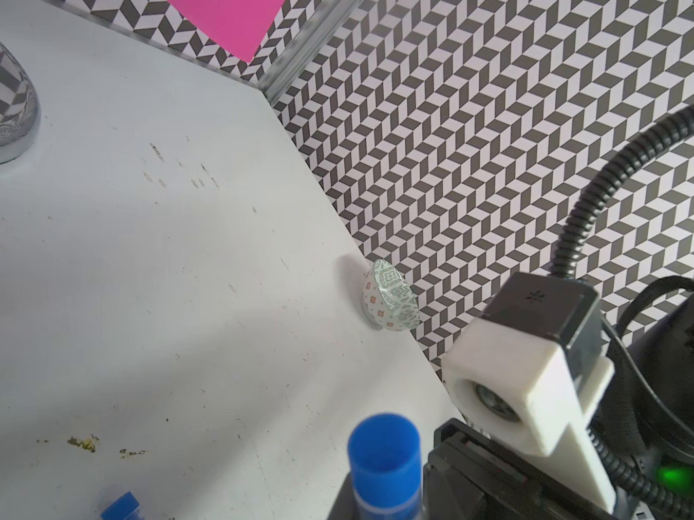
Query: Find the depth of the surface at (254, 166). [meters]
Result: 0.517
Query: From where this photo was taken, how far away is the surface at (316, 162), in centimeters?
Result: 71.8
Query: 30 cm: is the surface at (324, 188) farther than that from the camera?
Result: Yes.
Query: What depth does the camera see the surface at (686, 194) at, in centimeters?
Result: 48.4
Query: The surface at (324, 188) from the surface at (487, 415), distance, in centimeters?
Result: 65.2
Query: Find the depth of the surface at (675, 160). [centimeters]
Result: 48.3
